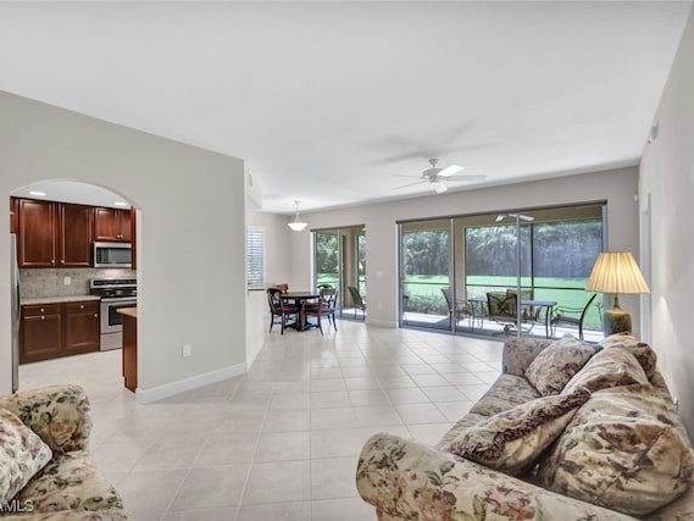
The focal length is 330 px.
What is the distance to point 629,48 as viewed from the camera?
2.05 meters

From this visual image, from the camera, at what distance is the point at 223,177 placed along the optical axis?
3935mm

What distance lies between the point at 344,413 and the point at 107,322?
4291 mm

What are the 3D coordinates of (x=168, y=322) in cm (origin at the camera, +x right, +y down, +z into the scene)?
(-185, 64, 342)

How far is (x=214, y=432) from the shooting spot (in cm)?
269

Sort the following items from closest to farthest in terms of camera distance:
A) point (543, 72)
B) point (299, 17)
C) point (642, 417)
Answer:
point (642, 417) → point (299, 17) → point (543, 72)

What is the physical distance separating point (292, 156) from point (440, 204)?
11.1ft

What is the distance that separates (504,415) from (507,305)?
517cm

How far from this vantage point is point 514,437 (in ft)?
3.91

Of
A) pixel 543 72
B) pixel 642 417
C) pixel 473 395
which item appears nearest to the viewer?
pixel 642 417

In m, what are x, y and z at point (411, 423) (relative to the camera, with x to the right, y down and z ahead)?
(0.54, 1.38, 2.83)

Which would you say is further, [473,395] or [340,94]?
[473,395]

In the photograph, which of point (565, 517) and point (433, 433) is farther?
point (433, 433)

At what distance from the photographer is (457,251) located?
6.55m

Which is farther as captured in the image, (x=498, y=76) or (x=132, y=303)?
(x=132, y=303)

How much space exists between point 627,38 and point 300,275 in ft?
24.6

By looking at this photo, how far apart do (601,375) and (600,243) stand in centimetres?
455

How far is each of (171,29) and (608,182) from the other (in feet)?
18.2

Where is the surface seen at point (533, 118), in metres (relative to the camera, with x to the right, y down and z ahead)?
(1.68, -1.28, 3.06)

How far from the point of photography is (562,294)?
18.2ft

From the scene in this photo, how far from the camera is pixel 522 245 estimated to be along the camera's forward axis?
581 cm

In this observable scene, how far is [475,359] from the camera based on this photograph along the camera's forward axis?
4.71 m

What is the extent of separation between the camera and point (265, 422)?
2865mm
